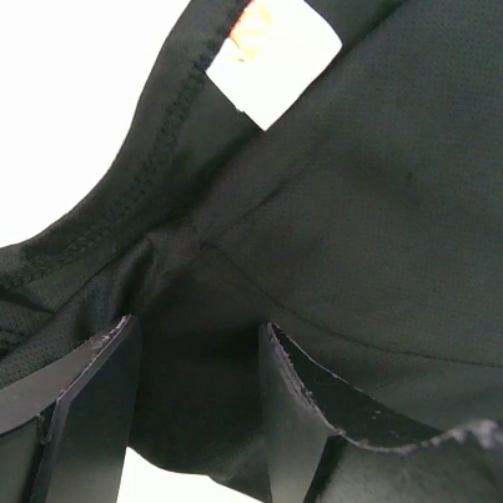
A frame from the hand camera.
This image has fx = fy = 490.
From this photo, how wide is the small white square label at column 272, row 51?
3.0 centimetres

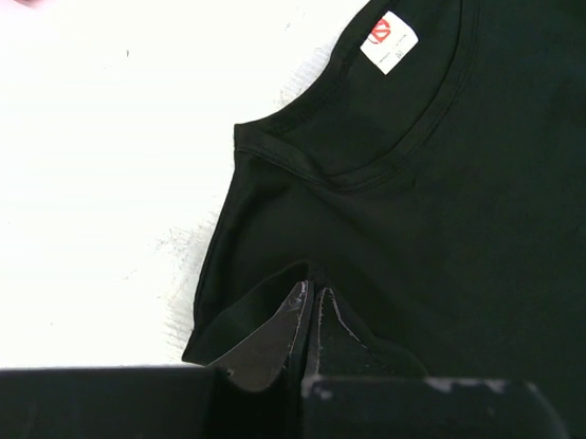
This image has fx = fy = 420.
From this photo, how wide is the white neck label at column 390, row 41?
3.0 centimetres

